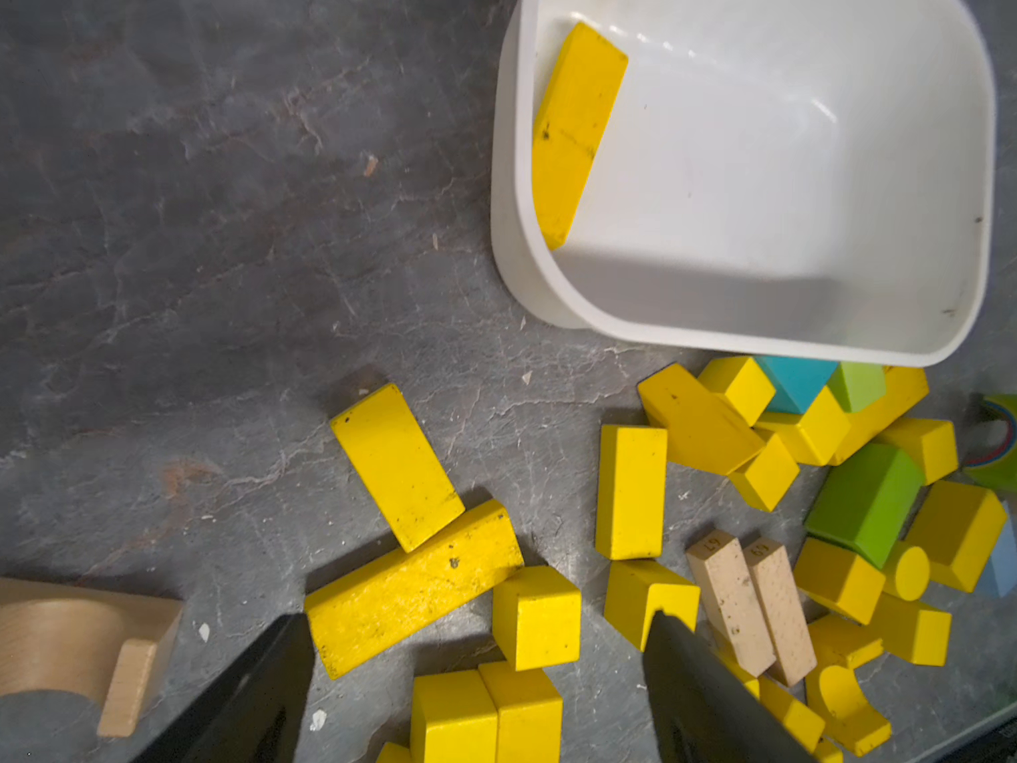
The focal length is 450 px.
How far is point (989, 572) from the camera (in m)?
0.315
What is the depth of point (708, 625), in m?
0.251
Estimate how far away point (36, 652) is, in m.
0.148
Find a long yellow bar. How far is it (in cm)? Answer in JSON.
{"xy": [415, 586], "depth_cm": 18.9}
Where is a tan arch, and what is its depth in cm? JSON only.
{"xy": [41, 649], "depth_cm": 14.9}
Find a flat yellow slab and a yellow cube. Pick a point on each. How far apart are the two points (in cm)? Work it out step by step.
Flat yellow slab: pixel (395, 466), depth ≈ 18.5 cm
Yellow cube: pixel (536, 616), depth ≈ 19.0 cm
Offset across the image ≈ 8.4 cm
Depth offset = 19.0 - 18.5 = 0.5 cm
Straight-line distance = √(offset across the image² + depth offset²) = √(8.4² + 0.5²) = 8.4 cm
